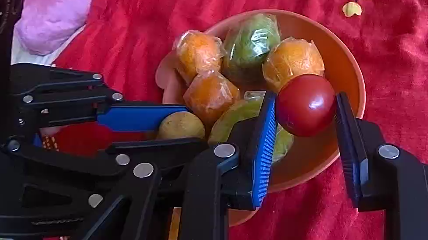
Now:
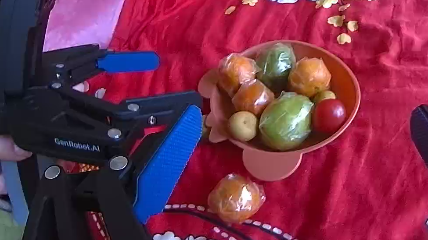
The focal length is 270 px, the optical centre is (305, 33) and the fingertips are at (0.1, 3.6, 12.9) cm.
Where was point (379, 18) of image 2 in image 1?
out of view
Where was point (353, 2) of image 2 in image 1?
out of view
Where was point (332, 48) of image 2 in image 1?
[334, 22]
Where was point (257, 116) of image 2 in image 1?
[207, 126]
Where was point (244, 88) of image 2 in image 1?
[197, 82]
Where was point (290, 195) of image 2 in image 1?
out of view
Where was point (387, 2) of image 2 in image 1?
out of view
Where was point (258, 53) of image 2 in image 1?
[230, 28]
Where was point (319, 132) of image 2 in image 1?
[293, 154]
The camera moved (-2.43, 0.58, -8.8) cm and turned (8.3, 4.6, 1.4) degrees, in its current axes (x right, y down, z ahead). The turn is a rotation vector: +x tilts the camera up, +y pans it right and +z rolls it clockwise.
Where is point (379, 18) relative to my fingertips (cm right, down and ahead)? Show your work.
Match in image 1: out of view, so can't triangulate
Depth by eye ≈ 32.1 cm
Right of the camera ≈ 9.1 cm
Down from the camera ≈ -1.9 cm
From the fingertips = (right, down, depth) - fingertips = (9.1, -1.9, 32.1) - (0.1, 3.6, 12.9) = (9.0, -5.5, 19.2) cm
If I closed now, would that point be between the fingertips? no
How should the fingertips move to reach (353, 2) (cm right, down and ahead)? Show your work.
Match in image 1: out of view, so can't triangulate
Depth by eye ≈ 34.8 cm
Right of the camera ≈ 6.3 cm
Down from the camera ≈ -4.1 cm
From the fingertips = (right, down, depth) - fingertips = (6.3, -4.1, 34.8) - (0.1, 3.6, 12.9) = (6.2, -7.7, 21.9) cm
If I closed now, would that point be between the fingertips? no
